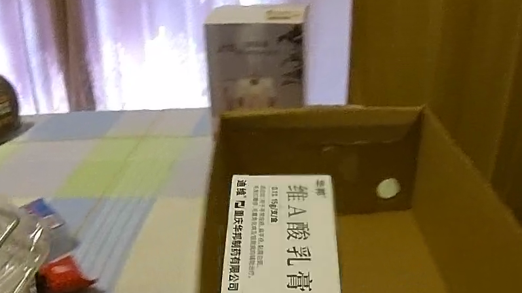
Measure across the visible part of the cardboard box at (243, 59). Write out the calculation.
True span ≈ 13.1 cm
Edges: (207, 61), (303, 58)
Apparent span = √((303 − 207)² + (61 − 58)²) = 96 px
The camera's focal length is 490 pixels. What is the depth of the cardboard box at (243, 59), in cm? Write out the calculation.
Depth = focal length × true span ÷ apparent span = 490 × 13.1 ÷ 96 = 66.9 cm
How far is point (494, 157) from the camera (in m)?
0.887
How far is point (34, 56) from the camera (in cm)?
153.0
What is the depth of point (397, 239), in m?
0.522
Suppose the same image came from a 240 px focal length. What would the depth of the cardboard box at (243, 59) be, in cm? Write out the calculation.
Depth = focal length × true span ÷ apparent span = 240 × 13.1 ÷ 96 = 32.8 cm
